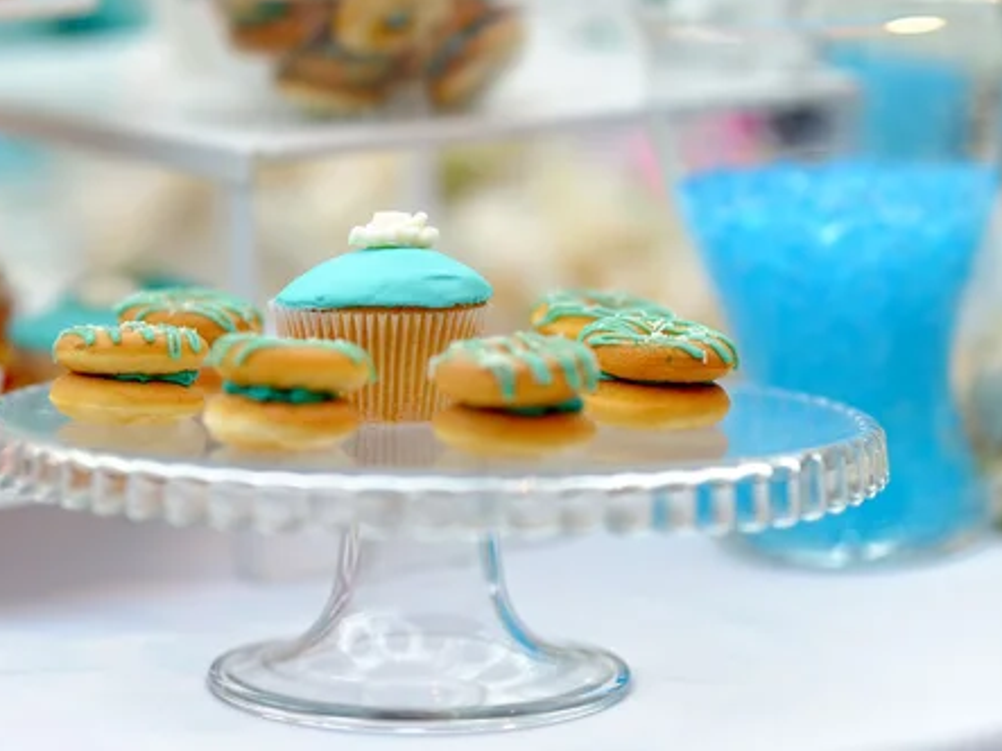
* **the cupcake with turquoise frosting located at (390,311) est. width:** 6.7 centimeters
* **longest side of the cupcake wrapper located at (390,351):** 7.0 centimeters
